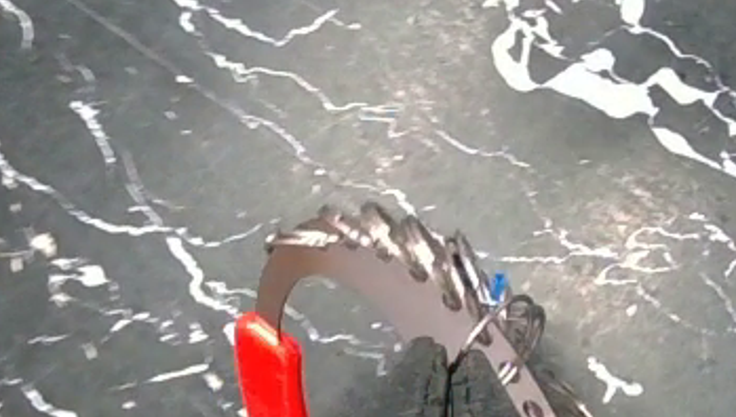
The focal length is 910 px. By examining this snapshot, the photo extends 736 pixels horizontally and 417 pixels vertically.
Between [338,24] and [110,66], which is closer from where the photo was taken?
[338,24]

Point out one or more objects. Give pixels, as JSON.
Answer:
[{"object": "keyring", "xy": [370, 272]}]

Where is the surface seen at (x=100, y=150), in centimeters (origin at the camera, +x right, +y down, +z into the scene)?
(-8.5, -1.8, 30.6)

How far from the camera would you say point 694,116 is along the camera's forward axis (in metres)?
0.25

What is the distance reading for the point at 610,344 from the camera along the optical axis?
0.24 meters

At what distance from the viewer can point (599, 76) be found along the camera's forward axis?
260 millimetres

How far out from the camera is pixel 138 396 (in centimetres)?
27.9

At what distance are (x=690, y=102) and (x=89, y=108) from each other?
0.19 metres

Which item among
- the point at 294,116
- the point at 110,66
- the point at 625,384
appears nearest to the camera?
the point at 625,384

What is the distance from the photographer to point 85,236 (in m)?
0.30

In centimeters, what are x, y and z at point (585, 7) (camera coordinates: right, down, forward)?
(6.4, -5.9, 26.7)

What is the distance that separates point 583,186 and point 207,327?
4.66 inches

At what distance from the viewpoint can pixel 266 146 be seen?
0.29m

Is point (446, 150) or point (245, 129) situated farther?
point (245, 129)

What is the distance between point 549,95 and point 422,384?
0.16m

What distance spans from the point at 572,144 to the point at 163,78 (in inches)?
5.32

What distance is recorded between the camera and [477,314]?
0.510ft

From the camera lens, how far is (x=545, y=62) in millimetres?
266
